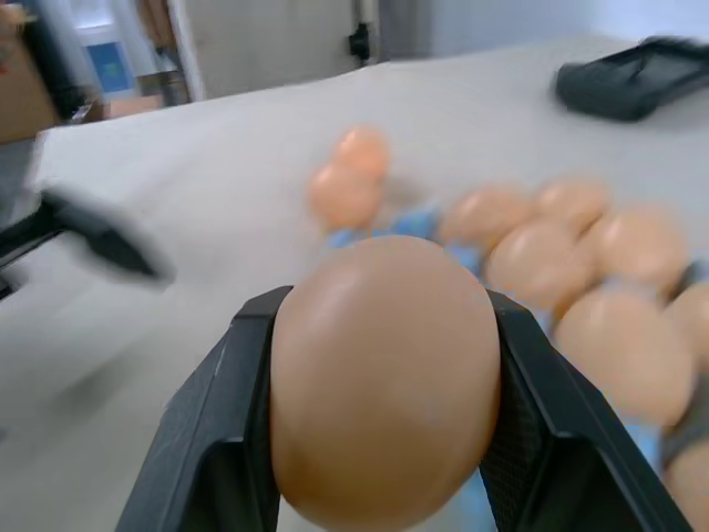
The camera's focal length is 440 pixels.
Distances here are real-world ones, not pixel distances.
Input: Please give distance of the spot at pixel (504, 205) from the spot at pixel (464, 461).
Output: 18.2 cm
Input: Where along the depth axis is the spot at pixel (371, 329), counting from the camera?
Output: 6.2 cm
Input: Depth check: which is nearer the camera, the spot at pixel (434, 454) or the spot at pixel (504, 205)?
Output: the spot at pixel (434, 454)
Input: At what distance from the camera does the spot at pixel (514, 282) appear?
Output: 18.8 cm
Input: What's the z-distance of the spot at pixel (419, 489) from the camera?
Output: 6.1 cm
